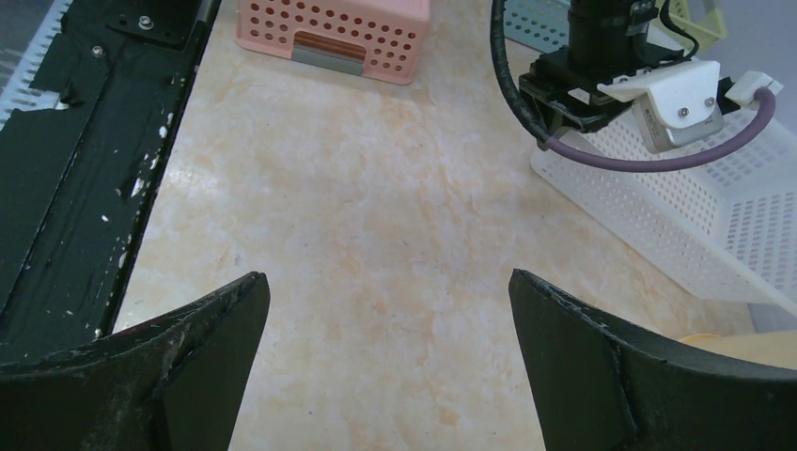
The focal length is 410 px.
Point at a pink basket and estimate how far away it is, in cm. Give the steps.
Location: (367, 33)
Endpoints: (237, 42), (422, 42)
Size in pixels = 422 - 237 = 185 px
Physical size ~ 20.1 cm
Depth = focal length * physical size / size in pixels = 410 * 20.1 / 185 = 44.5 cm
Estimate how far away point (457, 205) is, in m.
0.444
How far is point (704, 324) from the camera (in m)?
0.489
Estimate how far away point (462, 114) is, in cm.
49.8
